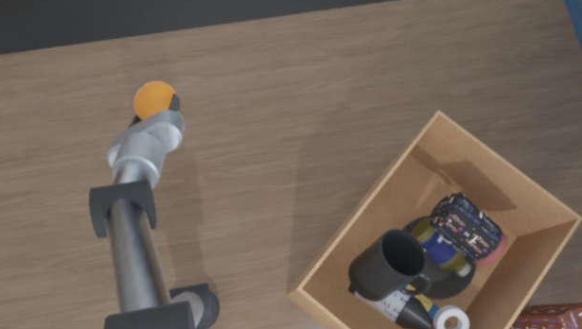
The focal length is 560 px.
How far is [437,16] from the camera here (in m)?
1.30

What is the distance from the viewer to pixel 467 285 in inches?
43.86

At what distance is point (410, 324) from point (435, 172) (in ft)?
1.11

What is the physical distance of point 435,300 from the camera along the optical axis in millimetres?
1124

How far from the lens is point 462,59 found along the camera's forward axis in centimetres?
127.7

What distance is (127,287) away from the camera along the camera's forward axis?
0.52 metres

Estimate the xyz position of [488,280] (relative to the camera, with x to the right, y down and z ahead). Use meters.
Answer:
(0.393, 0.231, 1.133)

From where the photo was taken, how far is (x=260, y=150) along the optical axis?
3.867 ft

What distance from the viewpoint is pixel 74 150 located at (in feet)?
3.75

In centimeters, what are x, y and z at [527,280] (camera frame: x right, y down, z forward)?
(39.9, 19.6, 96.4)

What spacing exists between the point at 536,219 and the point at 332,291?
0.41m

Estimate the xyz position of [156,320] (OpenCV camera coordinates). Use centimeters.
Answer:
(-11.3, 13.1, 46.5)

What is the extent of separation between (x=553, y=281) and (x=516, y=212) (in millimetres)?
189

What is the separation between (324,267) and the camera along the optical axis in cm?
112.2

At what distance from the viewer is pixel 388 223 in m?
1.16

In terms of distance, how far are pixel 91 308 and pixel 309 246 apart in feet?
1.45
